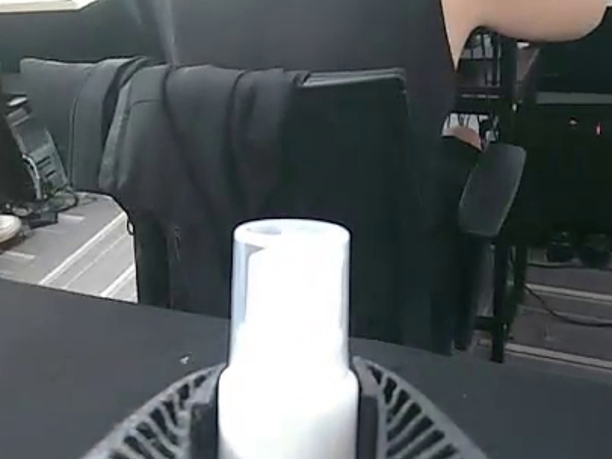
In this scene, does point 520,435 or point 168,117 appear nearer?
point 520,435

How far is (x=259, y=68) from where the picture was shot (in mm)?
723

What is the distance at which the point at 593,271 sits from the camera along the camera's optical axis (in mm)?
1588

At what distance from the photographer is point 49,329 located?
0.65 meters

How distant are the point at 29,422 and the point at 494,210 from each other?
642 mm

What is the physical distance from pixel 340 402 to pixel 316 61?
2.021 feet

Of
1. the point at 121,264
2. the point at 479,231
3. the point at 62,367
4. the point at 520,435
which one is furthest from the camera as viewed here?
the point at 121,264

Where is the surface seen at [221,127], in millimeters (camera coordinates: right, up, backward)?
(-84, 101, -686)

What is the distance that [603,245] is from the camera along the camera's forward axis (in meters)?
1.63

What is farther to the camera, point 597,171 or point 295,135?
point 597,171

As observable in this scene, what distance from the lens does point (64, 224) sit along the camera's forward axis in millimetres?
2306

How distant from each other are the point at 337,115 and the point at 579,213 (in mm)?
1152

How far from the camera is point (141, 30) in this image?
222.5 cm

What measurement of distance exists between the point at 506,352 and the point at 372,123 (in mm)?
919

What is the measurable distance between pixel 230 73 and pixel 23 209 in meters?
1.96

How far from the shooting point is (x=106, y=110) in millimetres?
735

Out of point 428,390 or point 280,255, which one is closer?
point 280,255

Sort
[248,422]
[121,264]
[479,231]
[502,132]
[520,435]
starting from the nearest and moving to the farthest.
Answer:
1. [248,422]
2. [520,435]
3. [479,231]
4. [502,132]
5. [121,264]

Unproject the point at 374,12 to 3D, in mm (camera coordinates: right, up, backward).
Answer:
(66, 210, -675)

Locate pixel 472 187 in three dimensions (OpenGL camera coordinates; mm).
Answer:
(240, 60, -987)

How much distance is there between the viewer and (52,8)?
6.721 feet

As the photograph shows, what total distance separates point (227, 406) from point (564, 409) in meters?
0.41

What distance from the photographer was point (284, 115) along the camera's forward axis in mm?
654
